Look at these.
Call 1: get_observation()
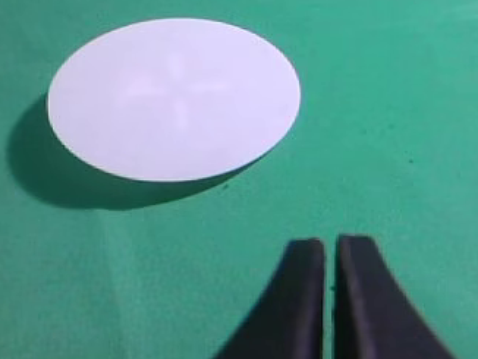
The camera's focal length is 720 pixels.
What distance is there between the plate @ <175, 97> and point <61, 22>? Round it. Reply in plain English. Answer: Roughly 5 inches in a straight line.
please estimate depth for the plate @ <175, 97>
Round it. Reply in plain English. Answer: Somewhere near 14 inches.
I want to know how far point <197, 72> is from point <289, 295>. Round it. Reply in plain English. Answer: Roughly 11 inches in a straight line.
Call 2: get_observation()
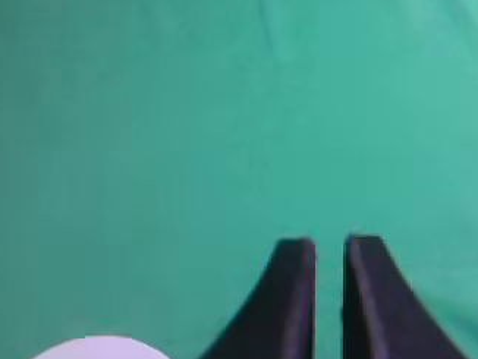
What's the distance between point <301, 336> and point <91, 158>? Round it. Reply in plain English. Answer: Straight line: 16 inches.
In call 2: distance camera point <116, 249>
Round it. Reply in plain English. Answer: Close to 18 inches.
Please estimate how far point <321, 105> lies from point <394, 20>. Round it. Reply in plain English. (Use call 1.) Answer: Close to 3 inches.
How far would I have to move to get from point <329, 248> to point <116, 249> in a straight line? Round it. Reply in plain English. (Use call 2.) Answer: About 5 inches, straight-line.
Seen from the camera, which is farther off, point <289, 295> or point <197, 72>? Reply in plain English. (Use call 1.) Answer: It would be point <197, 72>.
